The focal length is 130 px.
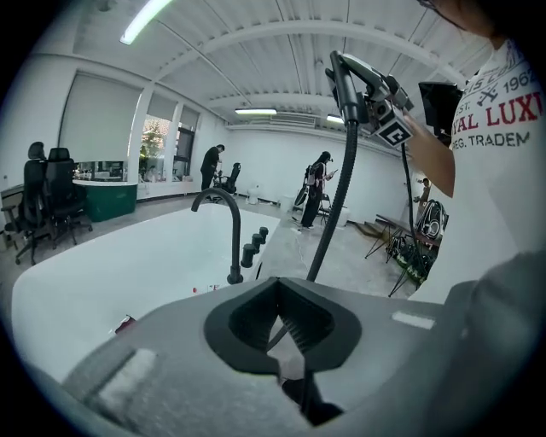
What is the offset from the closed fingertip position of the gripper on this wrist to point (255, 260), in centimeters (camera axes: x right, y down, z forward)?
(-8.6, 13.9, 40.4)

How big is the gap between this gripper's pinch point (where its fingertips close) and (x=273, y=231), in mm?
735

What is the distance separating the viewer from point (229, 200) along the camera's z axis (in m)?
0.359

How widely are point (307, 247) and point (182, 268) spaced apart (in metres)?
1.607

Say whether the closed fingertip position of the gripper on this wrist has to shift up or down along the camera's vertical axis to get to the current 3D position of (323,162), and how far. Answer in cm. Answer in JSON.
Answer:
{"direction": "up", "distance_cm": 108.5}

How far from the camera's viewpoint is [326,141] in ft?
11.311

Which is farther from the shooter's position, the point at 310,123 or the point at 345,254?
the point at 310,123

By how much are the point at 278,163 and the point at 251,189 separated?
1.200 metres

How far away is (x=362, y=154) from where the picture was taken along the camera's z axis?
3252 millimetres

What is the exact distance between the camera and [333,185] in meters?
3.656

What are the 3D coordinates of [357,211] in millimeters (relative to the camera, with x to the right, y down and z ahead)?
(2636, -106, 3631)

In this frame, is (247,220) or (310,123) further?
(310,123)

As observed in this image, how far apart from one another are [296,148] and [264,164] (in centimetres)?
115.1

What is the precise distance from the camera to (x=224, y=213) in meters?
1.167

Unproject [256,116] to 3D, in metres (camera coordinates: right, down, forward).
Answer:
(-0.560, -3.096, 3.452)

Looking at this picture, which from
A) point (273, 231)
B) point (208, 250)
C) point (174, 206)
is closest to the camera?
point (273, 231)

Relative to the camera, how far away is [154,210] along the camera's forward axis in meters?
2.057

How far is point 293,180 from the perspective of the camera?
12.980 ft

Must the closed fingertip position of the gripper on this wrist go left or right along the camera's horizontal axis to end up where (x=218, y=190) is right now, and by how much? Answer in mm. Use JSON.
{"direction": "left", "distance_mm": 176}

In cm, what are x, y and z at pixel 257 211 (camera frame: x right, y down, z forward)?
(-44.1, -8.9, 331.5)

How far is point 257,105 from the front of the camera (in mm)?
2828

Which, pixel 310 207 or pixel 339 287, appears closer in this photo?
pixel 339 287

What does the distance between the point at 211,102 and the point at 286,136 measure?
7.971 ft

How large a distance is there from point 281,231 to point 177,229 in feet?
5.663

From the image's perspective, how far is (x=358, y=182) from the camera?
11.331 ft

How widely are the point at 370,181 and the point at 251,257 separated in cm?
436.8

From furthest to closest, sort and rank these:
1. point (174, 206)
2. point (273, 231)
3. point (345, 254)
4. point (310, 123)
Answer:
1. point (310, 123)
2. point (174, 206)
3. point (345, 254)
4. point (273, 231)
